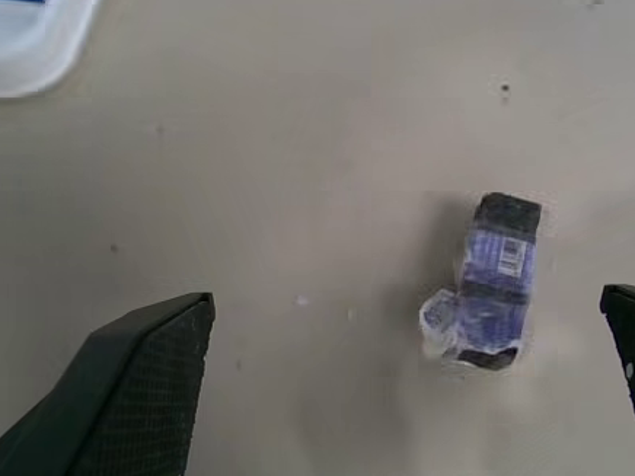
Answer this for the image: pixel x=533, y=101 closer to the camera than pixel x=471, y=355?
No
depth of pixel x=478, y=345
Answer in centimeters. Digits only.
12.8
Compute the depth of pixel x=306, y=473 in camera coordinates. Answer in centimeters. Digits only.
13.1
